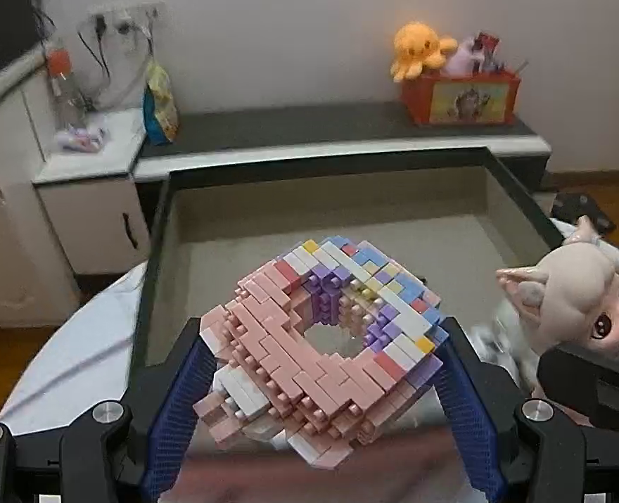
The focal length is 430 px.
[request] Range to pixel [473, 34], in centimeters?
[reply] 118.4 cm
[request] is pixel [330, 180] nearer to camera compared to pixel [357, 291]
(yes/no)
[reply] no
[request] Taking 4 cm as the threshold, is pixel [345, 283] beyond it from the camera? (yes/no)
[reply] yes
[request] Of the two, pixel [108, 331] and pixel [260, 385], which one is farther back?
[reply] pixel [108, 331]
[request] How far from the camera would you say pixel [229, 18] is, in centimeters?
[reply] 109.8 cm
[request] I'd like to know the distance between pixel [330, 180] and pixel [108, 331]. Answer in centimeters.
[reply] 20.5 cm
